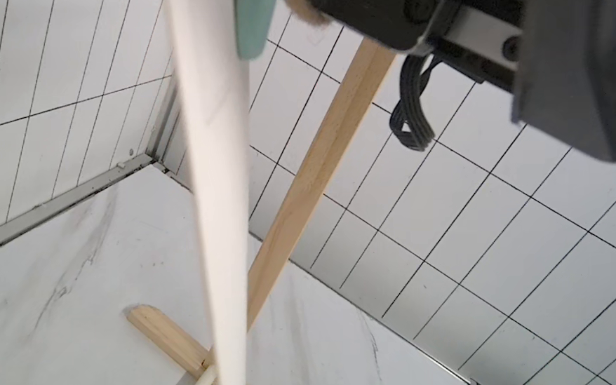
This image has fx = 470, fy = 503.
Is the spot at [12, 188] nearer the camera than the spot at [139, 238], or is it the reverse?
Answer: the spot at [12, 188]
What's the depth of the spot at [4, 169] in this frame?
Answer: 478 millimetres
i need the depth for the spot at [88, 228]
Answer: 577 millimetres
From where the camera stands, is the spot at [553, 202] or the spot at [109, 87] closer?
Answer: the spot at [109, 87]
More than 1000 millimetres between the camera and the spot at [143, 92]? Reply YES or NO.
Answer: NO
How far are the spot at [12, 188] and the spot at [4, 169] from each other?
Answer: 36 millimetres
